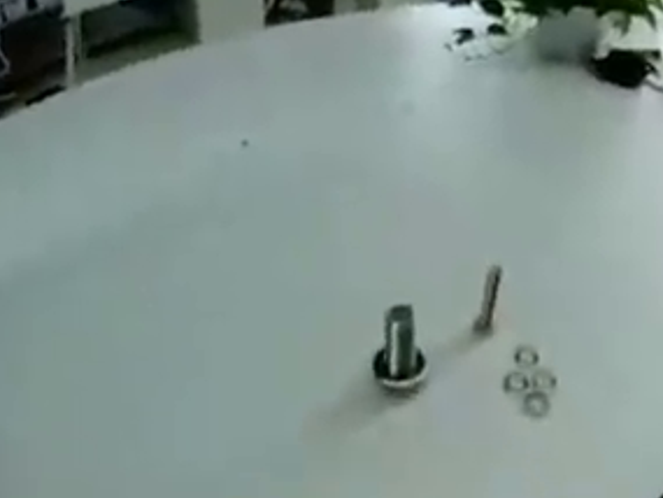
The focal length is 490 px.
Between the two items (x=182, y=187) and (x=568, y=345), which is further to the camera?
(x=182, y=187)

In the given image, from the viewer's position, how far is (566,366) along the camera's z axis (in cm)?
32.7

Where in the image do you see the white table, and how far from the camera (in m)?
(219, 203), 0.528 m

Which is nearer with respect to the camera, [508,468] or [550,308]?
[508,468]

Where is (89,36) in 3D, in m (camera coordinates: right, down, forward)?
(-2.509, -2.176, 4.239)

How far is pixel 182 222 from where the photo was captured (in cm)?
50.7

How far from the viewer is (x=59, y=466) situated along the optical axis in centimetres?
29.6

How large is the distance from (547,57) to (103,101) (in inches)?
35.44

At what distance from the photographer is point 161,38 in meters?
4.17

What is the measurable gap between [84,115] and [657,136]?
981mm

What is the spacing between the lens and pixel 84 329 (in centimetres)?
40.0

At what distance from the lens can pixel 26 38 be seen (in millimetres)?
3831

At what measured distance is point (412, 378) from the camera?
31.7 centimetres

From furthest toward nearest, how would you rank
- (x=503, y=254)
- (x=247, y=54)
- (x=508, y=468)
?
(x=247, y=54)
(x=503, y=254)
(x=508, y=468)

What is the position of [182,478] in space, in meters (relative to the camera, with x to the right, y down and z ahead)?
(-0.103, 0.145, 0.288)

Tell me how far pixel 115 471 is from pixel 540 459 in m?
0.29

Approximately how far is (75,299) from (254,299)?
0.19 m

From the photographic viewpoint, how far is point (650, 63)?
0.77 m
